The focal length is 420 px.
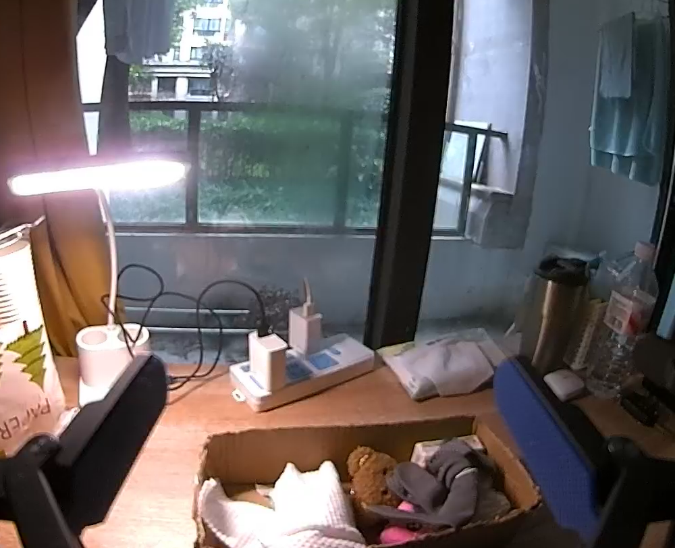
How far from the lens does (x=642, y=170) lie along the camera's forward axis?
1.40 metres

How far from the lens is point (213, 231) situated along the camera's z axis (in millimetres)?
618

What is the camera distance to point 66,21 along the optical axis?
301 mm

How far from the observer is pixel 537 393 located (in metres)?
0.09

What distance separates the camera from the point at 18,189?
0.24 m

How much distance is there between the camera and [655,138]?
130.2 centimetres

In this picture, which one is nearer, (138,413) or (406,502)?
(138,413)

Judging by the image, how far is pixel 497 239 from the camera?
3.314 ft

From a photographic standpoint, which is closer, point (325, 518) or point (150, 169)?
point (325, 518)

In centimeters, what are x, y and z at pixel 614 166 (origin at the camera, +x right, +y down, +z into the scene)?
(128.2, -47.0, 154.9)

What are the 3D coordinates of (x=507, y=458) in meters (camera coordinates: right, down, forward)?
(0.153, 0.168, 0.324)

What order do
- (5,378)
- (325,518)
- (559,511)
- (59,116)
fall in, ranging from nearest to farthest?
(559,511) → (325,518) → (5,378) → (59,116)

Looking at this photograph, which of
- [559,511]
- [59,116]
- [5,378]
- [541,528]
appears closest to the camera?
[559,511]

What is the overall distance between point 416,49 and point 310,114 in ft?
0.62

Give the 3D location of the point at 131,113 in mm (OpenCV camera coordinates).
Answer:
(-297, -228, 509)

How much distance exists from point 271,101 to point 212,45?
4.90 inches

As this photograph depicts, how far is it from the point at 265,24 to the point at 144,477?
1.961 ft

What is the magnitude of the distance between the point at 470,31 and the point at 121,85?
2.422 ft

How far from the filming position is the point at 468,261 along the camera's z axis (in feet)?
3.25

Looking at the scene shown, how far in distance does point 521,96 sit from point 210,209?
30.95 inches

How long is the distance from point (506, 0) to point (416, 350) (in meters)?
0.85

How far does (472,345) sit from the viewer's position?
0.56 meters

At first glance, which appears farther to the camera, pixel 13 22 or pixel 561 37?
pixel 561 37
